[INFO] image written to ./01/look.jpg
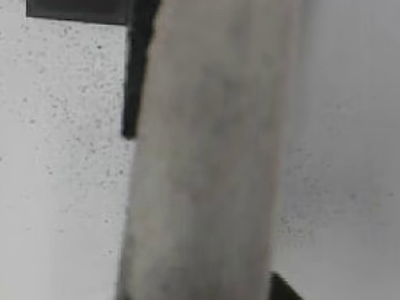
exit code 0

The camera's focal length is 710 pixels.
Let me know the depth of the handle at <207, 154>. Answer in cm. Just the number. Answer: 7
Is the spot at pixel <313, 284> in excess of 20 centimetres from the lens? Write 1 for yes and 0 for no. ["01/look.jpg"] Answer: 1
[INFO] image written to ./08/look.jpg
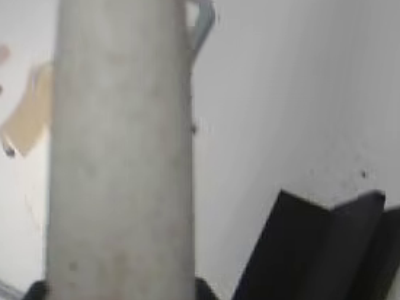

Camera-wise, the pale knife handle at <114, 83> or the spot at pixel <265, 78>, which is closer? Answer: pale knife handle at <114, 83>
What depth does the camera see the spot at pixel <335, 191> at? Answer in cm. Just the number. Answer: 43
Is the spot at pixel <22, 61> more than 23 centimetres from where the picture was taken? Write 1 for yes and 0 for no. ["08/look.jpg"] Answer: 1
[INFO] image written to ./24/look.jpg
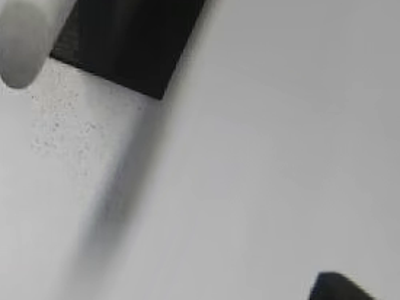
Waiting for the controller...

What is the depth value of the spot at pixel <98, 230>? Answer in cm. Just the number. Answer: 35
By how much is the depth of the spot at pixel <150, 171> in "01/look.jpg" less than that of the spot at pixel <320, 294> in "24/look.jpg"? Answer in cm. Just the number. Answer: 3
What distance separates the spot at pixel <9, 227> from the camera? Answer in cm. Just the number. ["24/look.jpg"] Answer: 34
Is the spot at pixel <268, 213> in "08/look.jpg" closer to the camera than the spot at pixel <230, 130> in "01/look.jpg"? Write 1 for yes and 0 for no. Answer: 0
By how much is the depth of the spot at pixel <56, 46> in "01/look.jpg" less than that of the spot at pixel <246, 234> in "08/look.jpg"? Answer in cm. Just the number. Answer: 21
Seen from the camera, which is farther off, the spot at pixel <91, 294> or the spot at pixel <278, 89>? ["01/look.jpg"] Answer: spot at pixel <91, 294>
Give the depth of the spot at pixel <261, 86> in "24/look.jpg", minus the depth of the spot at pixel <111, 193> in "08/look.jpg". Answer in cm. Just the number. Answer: 32
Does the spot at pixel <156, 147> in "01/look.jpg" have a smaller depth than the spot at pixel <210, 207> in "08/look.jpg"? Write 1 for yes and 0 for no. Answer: 1
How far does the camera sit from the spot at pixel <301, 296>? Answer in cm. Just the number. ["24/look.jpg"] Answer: 35
